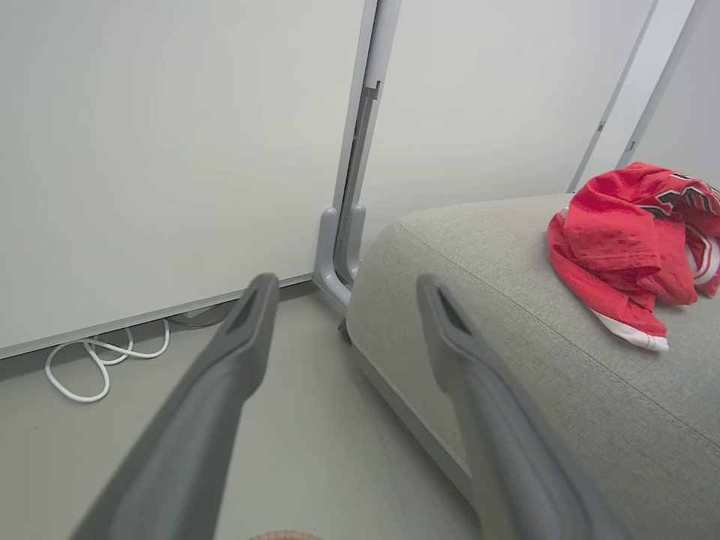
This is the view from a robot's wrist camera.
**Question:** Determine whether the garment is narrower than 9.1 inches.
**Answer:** Yes

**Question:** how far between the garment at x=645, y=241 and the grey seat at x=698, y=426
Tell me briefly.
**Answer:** Roughly 6.6 inches.

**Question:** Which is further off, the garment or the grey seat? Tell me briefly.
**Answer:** Looks like the garment.

